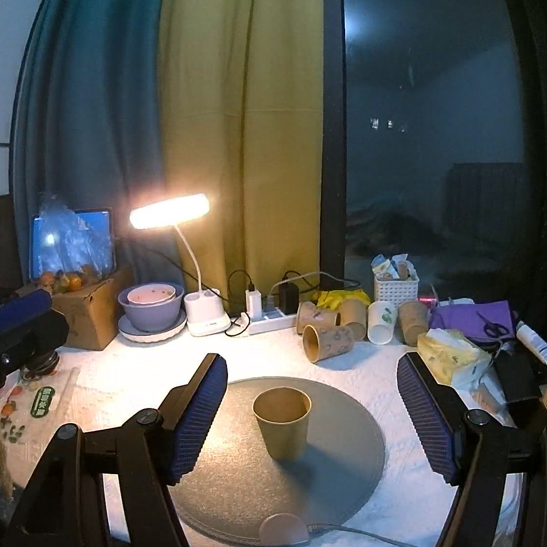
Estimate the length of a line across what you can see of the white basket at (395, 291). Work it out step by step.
True size ≈ 10.3 cm
Edge pixels: (373, 292), (417, 293)
Size in pixels = sqrt((417 - 373)^2 + (293 - 292)^2) = 44 px
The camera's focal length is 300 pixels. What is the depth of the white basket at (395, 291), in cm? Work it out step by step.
Distance = focal length * true size / size in pixels = 300 * 10.3 / 44 = 70.2 cm
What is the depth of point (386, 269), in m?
0.682
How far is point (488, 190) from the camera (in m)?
0.884
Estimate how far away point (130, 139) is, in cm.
58.6
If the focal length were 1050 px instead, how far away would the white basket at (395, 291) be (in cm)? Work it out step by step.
Distance = focal length * true size / size in pixels = 1050 * 10.3 / 44 = 245.8 cm
